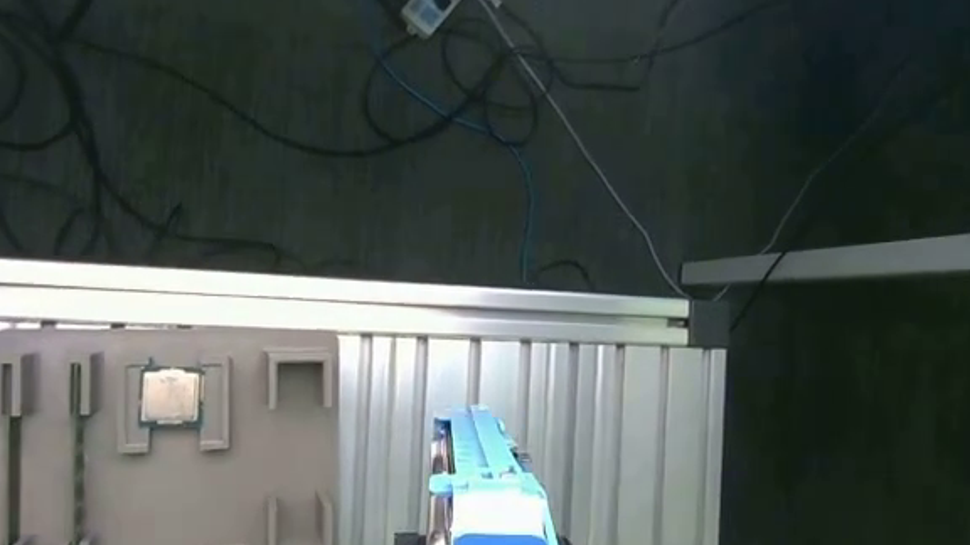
Prompt: Planning a pinch grasp: is the processor chip narrower than the 0.08m finger gap?
Response: Yes

Prompt: What distance is the processor chip from the camera at?
Response: 0.405m

